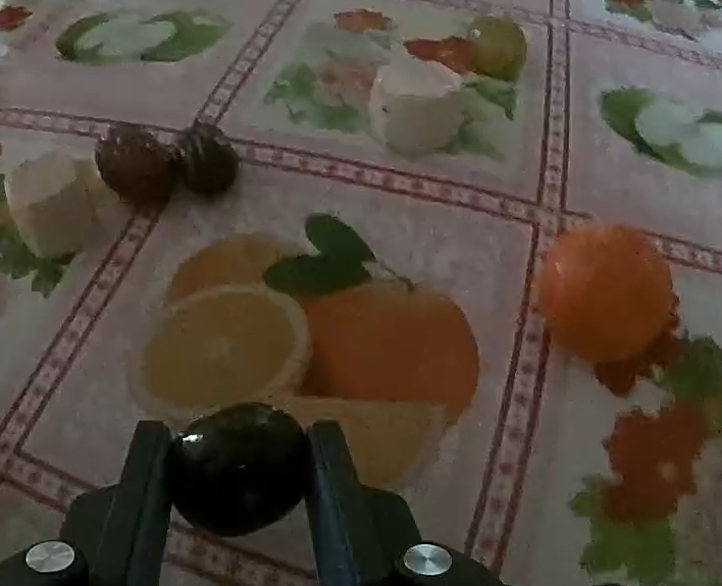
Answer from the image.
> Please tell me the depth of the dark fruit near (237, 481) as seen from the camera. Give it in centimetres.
It's roughly 10.5 centimetres from the lens.
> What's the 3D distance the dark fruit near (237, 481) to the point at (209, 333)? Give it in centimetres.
Just about 6.4 centimetres.
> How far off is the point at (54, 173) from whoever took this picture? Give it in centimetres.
Around 16.1 centimetres.
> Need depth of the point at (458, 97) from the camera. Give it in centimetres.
Around 19.0 centimetres.
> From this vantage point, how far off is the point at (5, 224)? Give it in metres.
Its depth is about 0.184 metres.
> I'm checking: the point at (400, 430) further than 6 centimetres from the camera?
Yes
